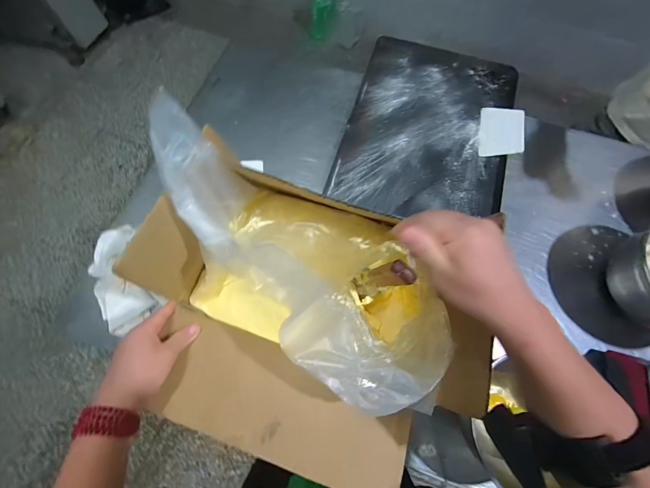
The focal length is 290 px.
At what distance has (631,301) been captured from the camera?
54.3cm

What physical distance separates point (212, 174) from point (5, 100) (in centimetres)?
214.6

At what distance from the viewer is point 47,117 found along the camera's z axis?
5.388 feet

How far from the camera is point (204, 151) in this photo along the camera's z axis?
1.329 feet

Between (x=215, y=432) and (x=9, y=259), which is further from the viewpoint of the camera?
(x=9, y=259)

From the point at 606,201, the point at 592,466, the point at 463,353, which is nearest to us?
the point at 592,466

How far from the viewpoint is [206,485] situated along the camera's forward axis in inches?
42.74

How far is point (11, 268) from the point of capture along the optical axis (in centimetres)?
136.4

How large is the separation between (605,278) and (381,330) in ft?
1.631

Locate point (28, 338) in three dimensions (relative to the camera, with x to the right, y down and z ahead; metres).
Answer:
(-1.338, 0.428, 1.291)

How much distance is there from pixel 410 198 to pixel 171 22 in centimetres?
210.6

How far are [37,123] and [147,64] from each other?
70.4 cm

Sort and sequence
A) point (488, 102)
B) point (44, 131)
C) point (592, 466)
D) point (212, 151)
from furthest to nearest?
point (44, 131)
point (488, 102)
point (212, 151)
point (592, 466)

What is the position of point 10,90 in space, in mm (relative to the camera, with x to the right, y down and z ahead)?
(-1805, -883, 1642)

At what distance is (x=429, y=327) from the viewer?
0.373 metres

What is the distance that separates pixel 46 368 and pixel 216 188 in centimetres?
143.0

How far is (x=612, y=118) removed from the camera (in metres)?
0.739

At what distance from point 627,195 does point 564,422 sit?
2.599 feet

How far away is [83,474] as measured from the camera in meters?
0.269

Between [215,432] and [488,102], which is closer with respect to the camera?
[215,432]

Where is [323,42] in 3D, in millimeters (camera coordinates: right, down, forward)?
(-11, -1244, 1767)

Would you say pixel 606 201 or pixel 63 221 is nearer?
pixel 606 201

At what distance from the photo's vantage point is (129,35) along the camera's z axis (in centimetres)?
178.1
